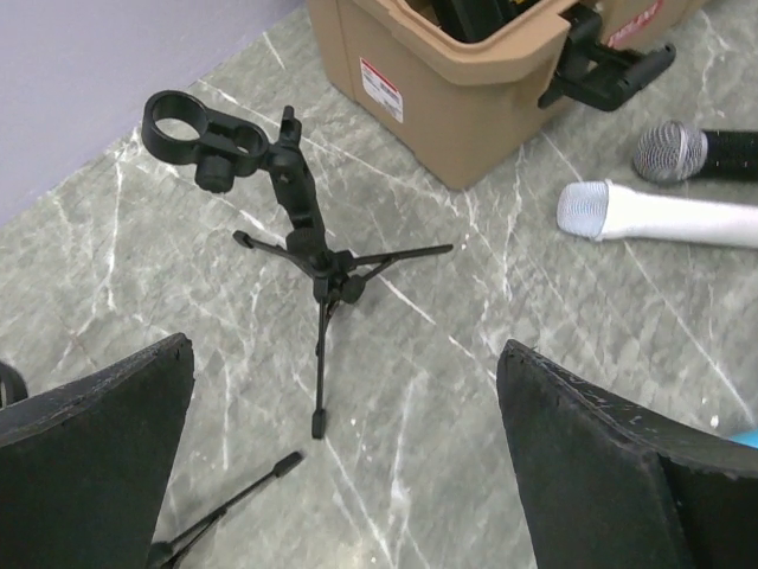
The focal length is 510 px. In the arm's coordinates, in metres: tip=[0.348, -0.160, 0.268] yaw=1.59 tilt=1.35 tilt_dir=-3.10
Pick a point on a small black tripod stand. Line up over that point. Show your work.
Small black tripod stand: pixel (307, 231)
Where the gripper would land: (392, 464)
Error right in the picture ≈ -0.036 m
Error up in the picture ≈ 0.101 m
Picture right, in the arm's axes = (cos(yaw), sin(yaw)) = (cos(1.59), sin(1.59)) = (-0.019, 1.000)
Picture up, in the arm's axes = (-sin(yaw), cos(yaw)) = (-1.000, -0.019)
Move = error right · picture right + error up · picture up = -0.036 · (-0.019, 1.000) + 0.101 · (-1.000, -0.019) = (-0.100, -0.038) m
Target = tip + move = (0.348, -0.160) + (-0.100, -0.038) = (0.248, -0.198) m
Distance to move = √((-0.100)² + (-0.038)²) = 0.107 m
Lined up to begin with (within 0.02 m)? 0.107 ≥ 0.02, so no
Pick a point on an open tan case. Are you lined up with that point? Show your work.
Open tan case: pixel (423, 95)
Where the gripper would land: (392, 464)
Error right in the picture ≈ 0.033 m
Error up in the picture ≈ 0.251 m
Picture right, in the arm's axes = (cos(yaw), sin(yaw)) = (cos(1.59), sin(1.59)) = (-0.019, 1.000)
Picture up, in the arm's axes = (-sin(yaw), cos(yaw)) = (-1.000, -0.019)
Move = error right · picture right + error up · picture up = 0.033 · (-0.019, 1.000) + 0.251 · (-1.000, -0.019) = (-0.252, 0.028) m
Target = tip + move = (0.348, -0.160) + (-0.252, 0.028) = (0.096, -0.132) m
Distance to move = √((-0.252)² + 0.028²) = 0.254 m
Lined up (within 0.02 m)? 0.254 ≥ 0.02, so no
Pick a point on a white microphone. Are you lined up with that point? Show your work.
White microphone: pixel (718, 222)
Where the gripper would land: (392, 464)
Error right in the picture ≈ 0.261 m
Error up in the picture ≈ 0.176 m
Picture right, in the arm's axes = (cos(yaw), sin(yaw)) = (cos(1.59), sin(1.59)) = (-0.019, 1.000)
Picture up, in the arm's axes = (-sin(yaw), cos(yaw)) = (-1.000, -0.019)
Move = error right · picture right + error up · picture up = 0.261 · (-0.019, 1.000) + 0.176 · (-1.000, -0.019) = (-0.181, 0.258) m
Target = tip + move = (0.348, -0.160) + (-0.181, 0.258) = (0.167, 0.098) m
Distance to move = √((-0.181)² + 0.258²) = 0.315 m
Lined up (within 0.02 m)? 0.315 ≥ 0.02, so no
